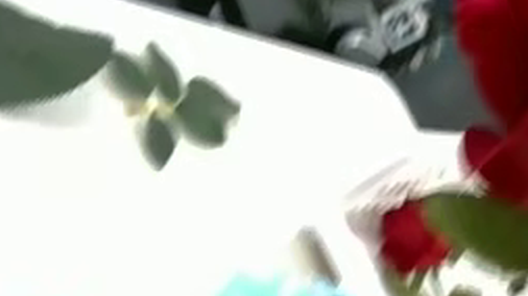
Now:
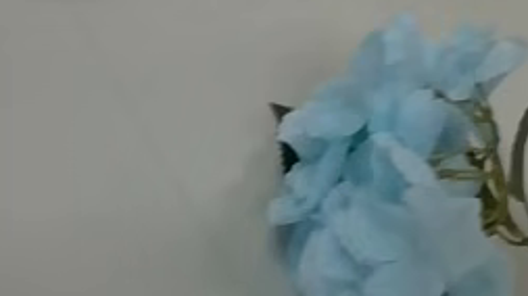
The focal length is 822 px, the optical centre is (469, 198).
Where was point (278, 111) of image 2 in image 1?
out of view
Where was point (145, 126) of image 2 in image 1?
out of view
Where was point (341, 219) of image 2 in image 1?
out of view
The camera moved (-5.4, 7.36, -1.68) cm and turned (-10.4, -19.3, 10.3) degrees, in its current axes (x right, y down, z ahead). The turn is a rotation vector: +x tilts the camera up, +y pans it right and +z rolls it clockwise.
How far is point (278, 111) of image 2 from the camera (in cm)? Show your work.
Same point in image 1: out of view, so can't triangulate
Depth ≈ 38.5 cm
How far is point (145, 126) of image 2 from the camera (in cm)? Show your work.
Same point in image 1: out of view, so can't triangulate
Depth ≈ 33.6 cm
